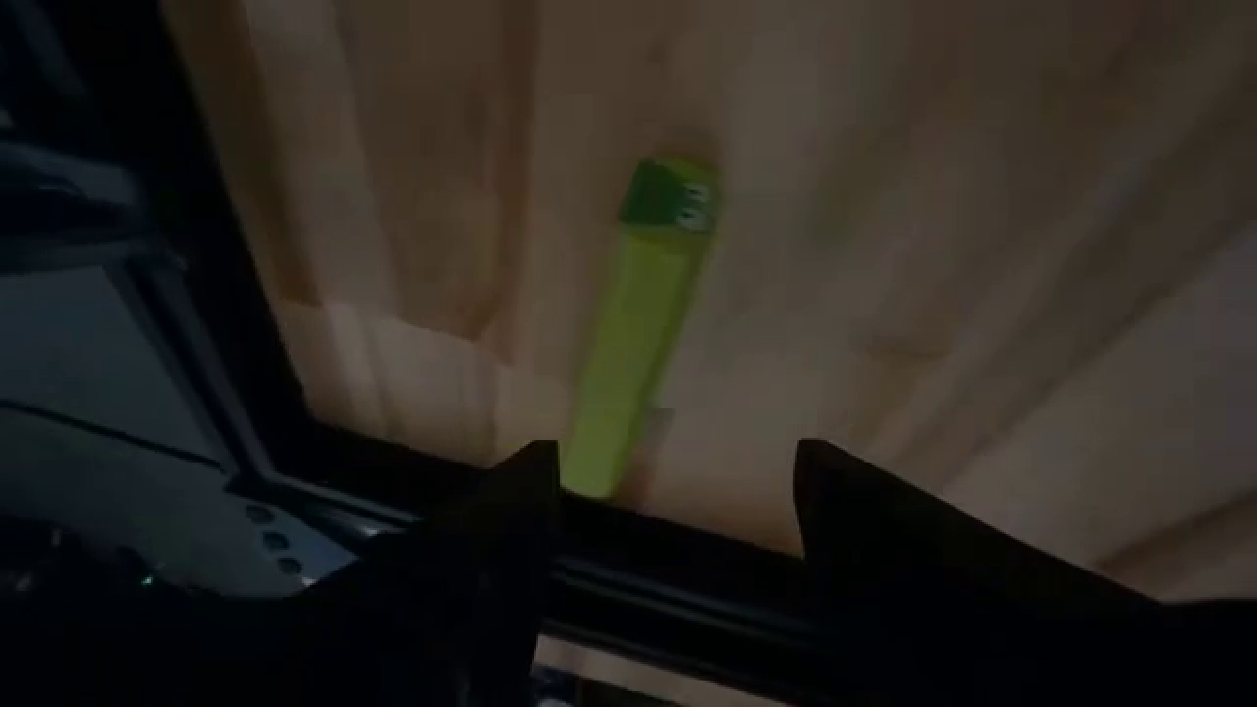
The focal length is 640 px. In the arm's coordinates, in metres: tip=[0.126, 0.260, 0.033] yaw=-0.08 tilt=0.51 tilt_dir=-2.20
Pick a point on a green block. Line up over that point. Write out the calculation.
Green block: pixel (647, 317)
Spot straight below the gripper: (726, 345)
Gap right in the picture ≈ -0.012 m
Gap up in the picture ≈ 0.022 m
Picture right, in the arm's axes = (cos(yaw), sin(yaw)) = (cos(-0.08), sin(-0.08)) = (0.997, -0.080)
Picture up, in the arm's axes = (-sin(yaw), cos(yaw)) = (0.080, 0.997)
Move = gap right · picture right + gap up · picture up = -0.012 · (0.997, -0.080) + 0.022 · (0.080, 0.997) = (-0.010, 0.023) m
Target = tip + move = (0.126, 0.260) + (-0.010, 0.023) = (0.116, 0.283) m
Distance to move = √((-0.010)² + 0.023²) = 0.025 m
Already lined up (within 0.02 m)? 0.025 ≥ 0.02, so no
